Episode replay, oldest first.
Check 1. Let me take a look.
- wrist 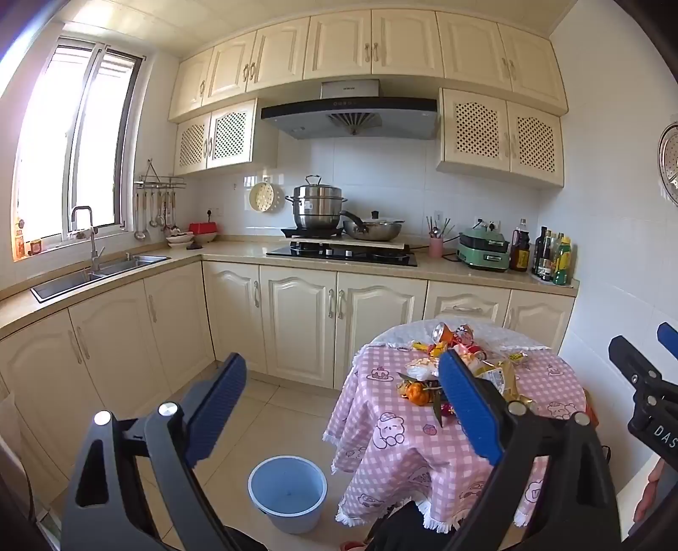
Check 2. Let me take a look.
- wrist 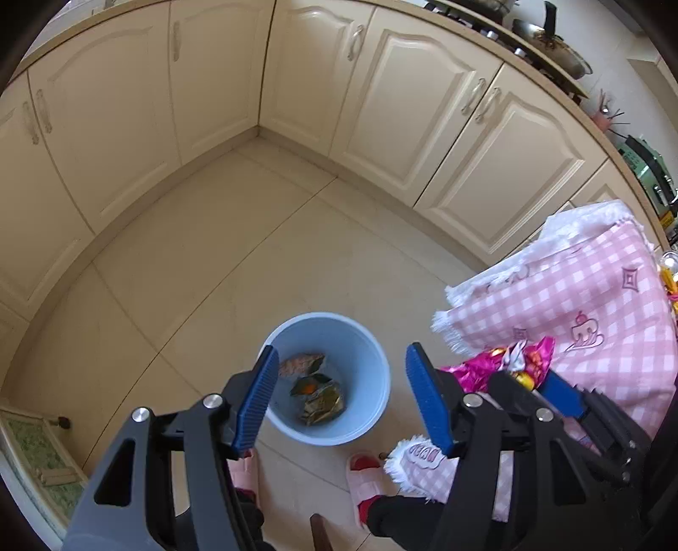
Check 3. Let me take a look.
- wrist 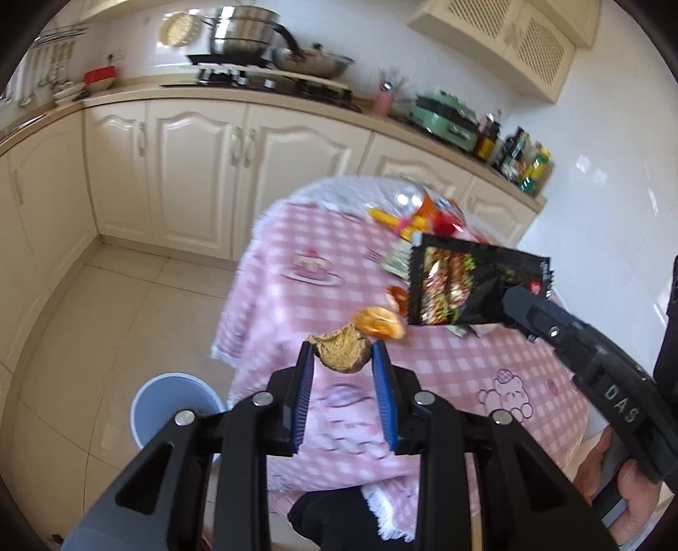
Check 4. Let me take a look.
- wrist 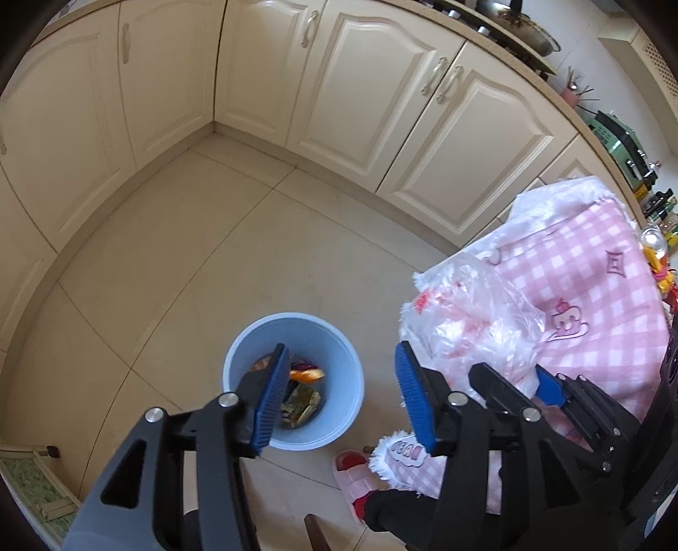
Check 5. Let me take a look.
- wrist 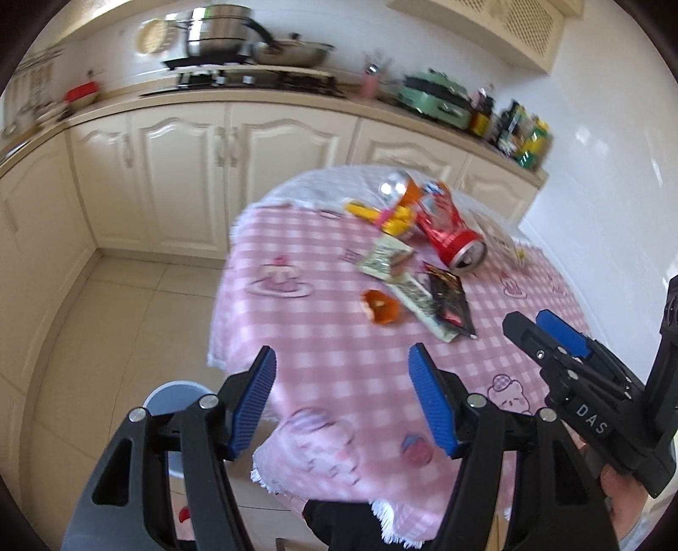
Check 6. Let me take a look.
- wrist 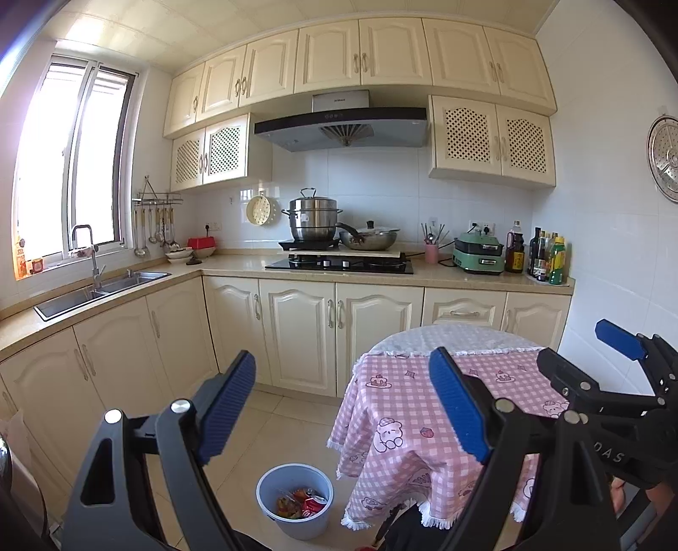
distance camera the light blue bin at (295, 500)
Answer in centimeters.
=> 67.4 centimeters
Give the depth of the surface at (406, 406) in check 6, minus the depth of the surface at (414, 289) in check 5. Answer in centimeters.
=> 19.5 centimeters
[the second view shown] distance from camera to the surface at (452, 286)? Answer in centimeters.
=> 94.3 centimeters
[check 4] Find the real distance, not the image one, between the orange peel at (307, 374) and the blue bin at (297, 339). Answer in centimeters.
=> 9.8 centimeters
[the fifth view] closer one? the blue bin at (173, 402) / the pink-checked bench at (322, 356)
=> the pink-checked bench
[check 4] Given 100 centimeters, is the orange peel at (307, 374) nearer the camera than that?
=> yes
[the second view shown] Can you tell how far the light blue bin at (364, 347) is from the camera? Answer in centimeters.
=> 51.3 centimeters
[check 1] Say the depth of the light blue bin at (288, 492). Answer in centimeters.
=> 72.2 centimeters
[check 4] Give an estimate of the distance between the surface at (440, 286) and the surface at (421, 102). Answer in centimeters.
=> 70.8 centimeters
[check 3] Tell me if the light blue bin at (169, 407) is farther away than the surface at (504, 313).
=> yes
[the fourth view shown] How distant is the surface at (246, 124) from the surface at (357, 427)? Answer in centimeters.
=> 117.1 centimeters
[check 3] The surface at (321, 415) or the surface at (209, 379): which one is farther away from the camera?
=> the surface at (209, 379)
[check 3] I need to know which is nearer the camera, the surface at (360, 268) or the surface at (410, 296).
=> the surface at (410, 296)
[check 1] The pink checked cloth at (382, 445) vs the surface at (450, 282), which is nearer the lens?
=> the pink checked cloth at (382, 445)
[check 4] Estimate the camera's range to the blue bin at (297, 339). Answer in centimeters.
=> 53.4 centimeters
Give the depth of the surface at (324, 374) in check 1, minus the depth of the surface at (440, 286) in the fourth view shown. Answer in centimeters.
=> 119.0 centimeters
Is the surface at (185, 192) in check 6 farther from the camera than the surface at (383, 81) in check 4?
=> yes
